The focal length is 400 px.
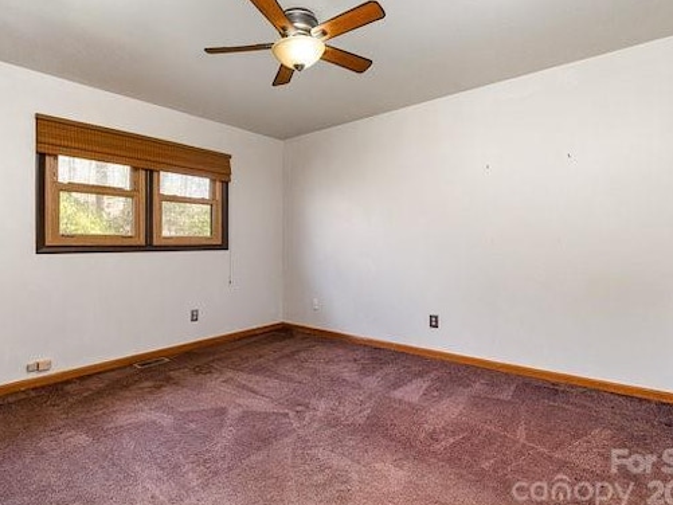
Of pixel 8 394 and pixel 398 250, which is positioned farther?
pixel 398 250

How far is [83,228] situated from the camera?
11.0 feet

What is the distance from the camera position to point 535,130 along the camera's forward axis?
329cm

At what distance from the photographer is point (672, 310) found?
2.81 m

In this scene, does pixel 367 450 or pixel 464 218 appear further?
pixel 464 218

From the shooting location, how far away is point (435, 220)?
3.86 meters

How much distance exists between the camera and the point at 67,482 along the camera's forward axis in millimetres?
1853

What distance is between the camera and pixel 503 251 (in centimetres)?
349

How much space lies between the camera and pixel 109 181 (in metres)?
3.51

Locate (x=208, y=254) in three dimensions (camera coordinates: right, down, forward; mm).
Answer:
(-1404, 19, 4313)

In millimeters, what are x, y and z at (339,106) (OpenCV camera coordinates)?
(21, -1454, 3926)

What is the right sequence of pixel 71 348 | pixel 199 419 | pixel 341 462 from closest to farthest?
pixel 341 462, pixel 199 419, pixel 71 348

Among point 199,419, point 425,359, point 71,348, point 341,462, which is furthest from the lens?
point 425,359

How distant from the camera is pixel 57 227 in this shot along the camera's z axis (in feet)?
10.4

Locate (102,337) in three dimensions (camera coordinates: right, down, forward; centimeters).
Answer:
(-206, 75, 345)

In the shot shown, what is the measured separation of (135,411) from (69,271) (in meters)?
1.41

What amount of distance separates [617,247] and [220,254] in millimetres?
3642

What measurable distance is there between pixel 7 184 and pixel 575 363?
453 centimetres

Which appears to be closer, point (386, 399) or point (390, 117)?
point (386, 399)

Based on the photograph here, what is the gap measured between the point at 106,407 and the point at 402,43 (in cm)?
318

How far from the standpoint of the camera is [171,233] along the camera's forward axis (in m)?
4.04

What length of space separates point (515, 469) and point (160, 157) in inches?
146

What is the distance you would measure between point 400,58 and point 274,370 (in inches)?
107
